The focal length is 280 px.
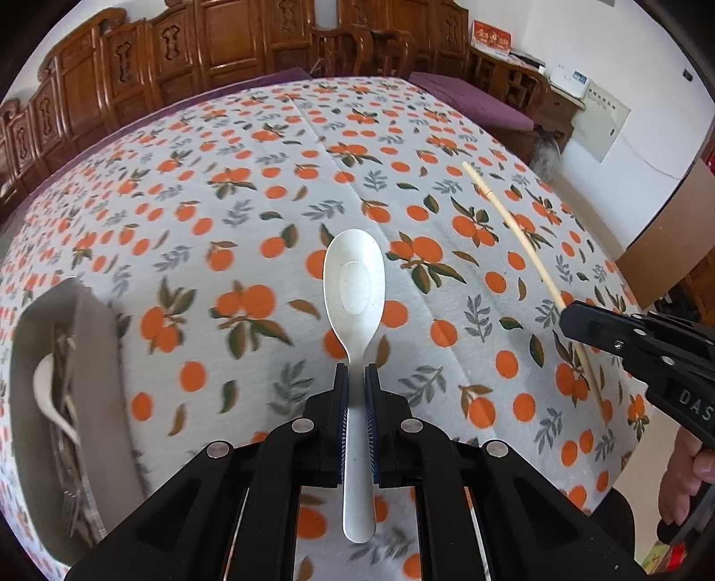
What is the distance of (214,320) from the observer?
17.4cm

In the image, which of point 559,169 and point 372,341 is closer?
point 372,341

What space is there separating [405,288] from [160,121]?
0.59 m

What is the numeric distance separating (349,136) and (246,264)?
0.23 meters

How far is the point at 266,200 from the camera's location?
234 millimetres

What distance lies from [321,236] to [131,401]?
7.76 inches

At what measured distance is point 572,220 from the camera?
278mm

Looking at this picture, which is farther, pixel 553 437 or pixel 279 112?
pixel 279 112

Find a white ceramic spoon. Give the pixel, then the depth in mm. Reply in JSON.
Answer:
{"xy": [354, 285], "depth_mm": 142}

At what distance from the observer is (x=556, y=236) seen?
0.25m

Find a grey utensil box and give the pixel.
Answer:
(94, 358)

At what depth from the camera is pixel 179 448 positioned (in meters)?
0.13

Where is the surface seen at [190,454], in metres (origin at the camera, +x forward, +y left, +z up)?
(0.128, 0.103, -0.093)

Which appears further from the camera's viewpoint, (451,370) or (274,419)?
(451,370)

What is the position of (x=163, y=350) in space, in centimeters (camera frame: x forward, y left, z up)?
(15.9, 13.8, -3.3)

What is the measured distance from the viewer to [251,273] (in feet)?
0.64

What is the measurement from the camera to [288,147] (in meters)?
0.28

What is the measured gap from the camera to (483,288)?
205 millimetres

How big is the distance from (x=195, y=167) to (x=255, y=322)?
0.772ft
